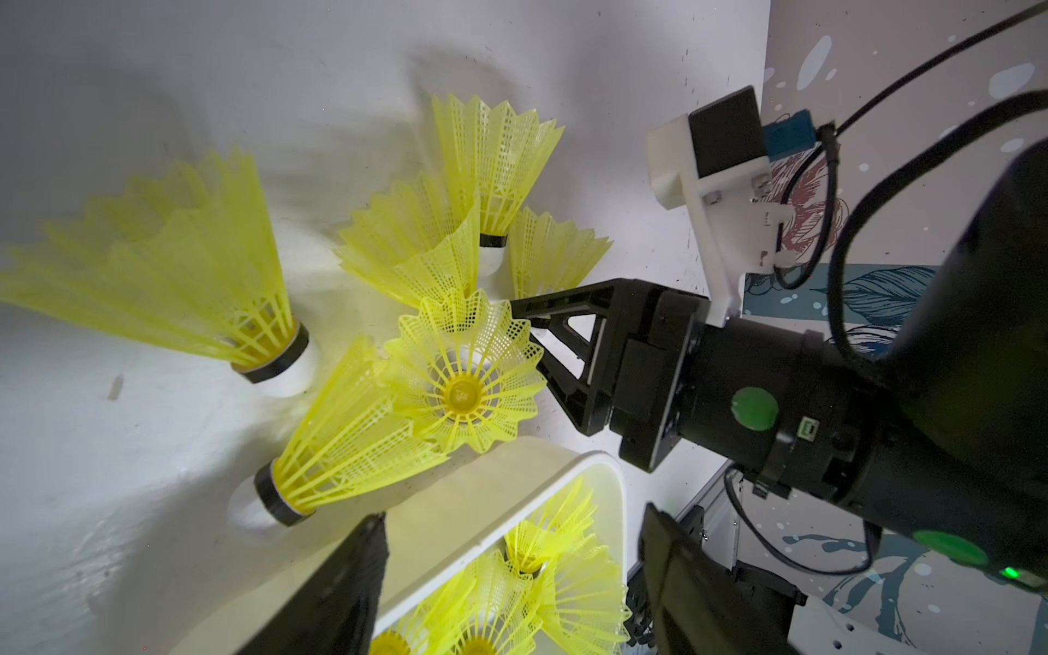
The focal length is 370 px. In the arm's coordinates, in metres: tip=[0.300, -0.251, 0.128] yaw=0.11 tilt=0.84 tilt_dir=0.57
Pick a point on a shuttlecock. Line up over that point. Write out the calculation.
Shuttlecock: pixel (464, 378)
Going straight down, the gripper lands at: (409, 451)
Offset right in the image ≈ 0.050 m
Offset up in the image ≈ 0.010 m
Image right, in the arm's axes = (cos(yaw), sin(yaw)) = (cos(0.11), sin(0.11)) = (0.994, 0.110)
Image up, in the arm's axes = (-sin(yaw), cos(yaw)) = (-0.110, 0.994)
Move = offset right × image right + offset up × image up = 0.050 × (0.994, 0.110) + 0.010 × (-0.110, 0.994) = (0.049, 0.015) m
New position = tip + move = (0.300, -0.251) + (0.049, 0.015) = (0.349, -0.236) m
Distance to move = √(0.049² + 0.015²) = 0.051 m
Lined up to begin with (within 0.02 m)? 0.051 ≥ 0.02, so no
